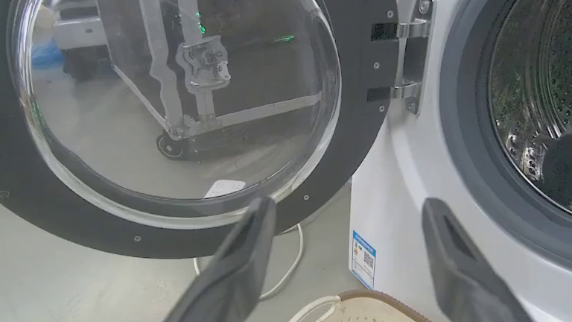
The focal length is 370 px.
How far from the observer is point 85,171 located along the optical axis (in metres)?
0.369

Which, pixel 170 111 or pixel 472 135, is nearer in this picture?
pixel 170 111

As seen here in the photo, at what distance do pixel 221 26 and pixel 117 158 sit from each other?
0.160 m

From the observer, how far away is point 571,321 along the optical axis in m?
0.330

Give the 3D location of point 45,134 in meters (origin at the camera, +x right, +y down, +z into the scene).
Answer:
(-0.212, -0.023, 0.353)

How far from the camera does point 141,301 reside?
0.750 metres

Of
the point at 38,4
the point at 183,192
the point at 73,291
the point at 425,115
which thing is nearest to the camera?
the point at 38,4

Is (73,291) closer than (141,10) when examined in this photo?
No

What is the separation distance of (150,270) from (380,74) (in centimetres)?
66.1

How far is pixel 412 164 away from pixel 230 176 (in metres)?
0.258

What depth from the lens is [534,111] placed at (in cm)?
57.4

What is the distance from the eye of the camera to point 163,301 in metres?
0.741

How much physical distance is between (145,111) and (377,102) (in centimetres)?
25.6

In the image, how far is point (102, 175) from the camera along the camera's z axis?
0.377 m

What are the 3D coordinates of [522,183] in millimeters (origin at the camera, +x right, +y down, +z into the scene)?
(303, 28, 429)

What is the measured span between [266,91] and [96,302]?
2.083 ft

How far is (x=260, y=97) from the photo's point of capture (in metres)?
0.364

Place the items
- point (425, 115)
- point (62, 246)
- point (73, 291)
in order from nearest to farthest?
point (425, 115) → point (73, 291) → point (62, 246)

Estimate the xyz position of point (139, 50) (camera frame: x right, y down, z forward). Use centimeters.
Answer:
(-12.5, -9.5, 34.3)

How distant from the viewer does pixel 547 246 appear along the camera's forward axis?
347 mm

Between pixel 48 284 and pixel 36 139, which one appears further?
pixel 48 284

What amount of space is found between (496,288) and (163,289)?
80.0cm

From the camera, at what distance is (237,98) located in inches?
14.35
